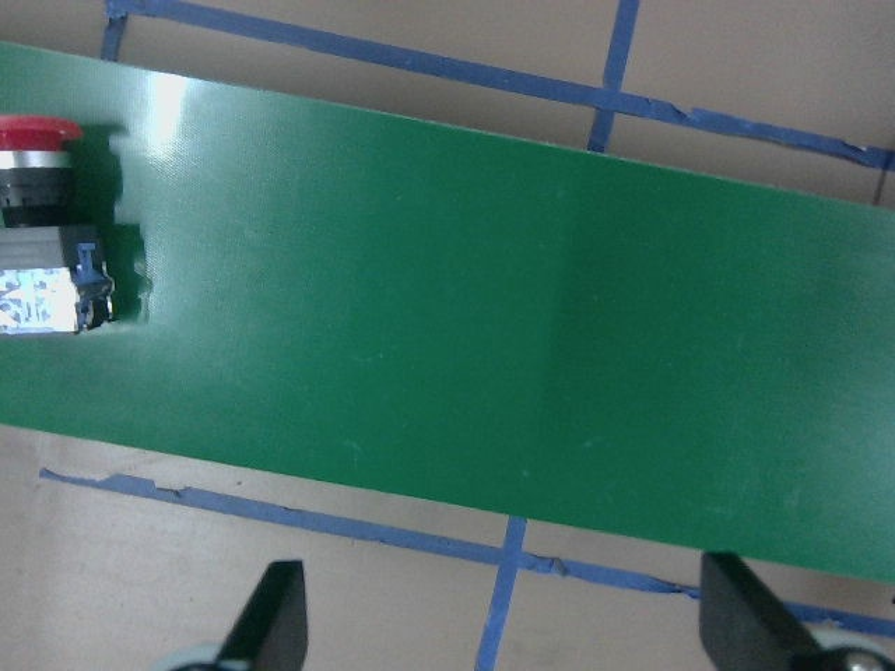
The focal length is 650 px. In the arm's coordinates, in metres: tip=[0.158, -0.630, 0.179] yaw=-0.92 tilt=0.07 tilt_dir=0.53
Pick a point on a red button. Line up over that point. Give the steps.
Red button: at (23, 133)
Going straight down, the gripper lands at: (478, 464)
Offset right in the picture ~ -0.163 m
Offset up in the picture ~ 0.131 m
Picture right, in the arm's axes = (cos(yaw), sin(yaw)) = (cos(-0.92), sin(-0.92)) = (0.606, -0.796)
Picture up, in the arm's axes = (-sin(yaw), cos(yaw)) = (0.796, 0.606)
Move = offset right * picture right + offset up * picture up = -0.163 * (0.606, -0.796) + 0.131 * (0.796, 0.606) = (0.005, 0.209) m
Target = tip + move = (0.158, -0.630) + (0.005, 0.209) = (0.163, -0.421) m
Distance to move = sqrt(0.005**2 + 0.209**2) = 0.209 m
Lined up before moving (within 0.02 m)? 0.209 >= 0.02, so no
